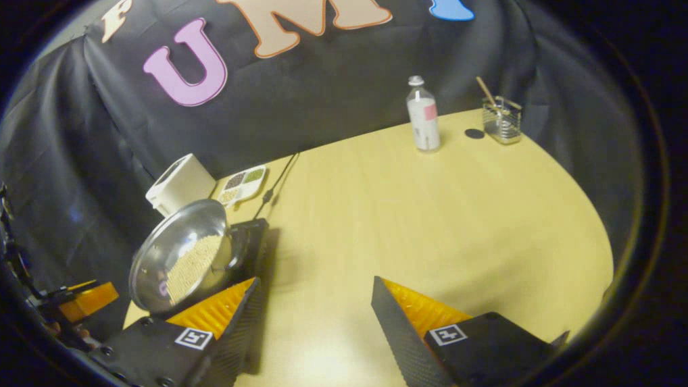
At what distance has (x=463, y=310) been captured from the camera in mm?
215

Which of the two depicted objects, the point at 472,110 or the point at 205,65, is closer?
the point at 205,65

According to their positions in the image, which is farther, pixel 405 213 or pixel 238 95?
pixel 238 95

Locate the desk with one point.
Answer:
[457,216]

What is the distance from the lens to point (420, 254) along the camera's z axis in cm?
30.6

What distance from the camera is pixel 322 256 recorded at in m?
0.355

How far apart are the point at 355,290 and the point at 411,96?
429 mm

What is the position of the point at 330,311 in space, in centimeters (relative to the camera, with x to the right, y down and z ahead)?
(-1.4, 19.1, 27.0)

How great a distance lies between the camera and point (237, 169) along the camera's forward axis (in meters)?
0.691

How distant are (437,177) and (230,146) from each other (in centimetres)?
61.4

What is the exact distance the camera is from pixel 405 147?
529 mm

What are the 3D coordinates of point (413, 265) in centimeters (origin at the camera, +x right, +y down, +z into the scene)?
(10.4, 11.8, 29.3)

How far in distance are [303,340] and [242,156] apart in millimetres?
634

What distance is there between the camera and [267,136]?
0.617 meters

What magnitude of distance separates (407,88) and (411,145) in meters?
0.193

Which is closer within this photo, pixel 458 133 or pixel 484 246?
pixel 484 246

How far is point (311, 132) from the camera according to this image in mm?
626

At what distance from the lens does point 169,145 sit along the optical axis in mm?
576
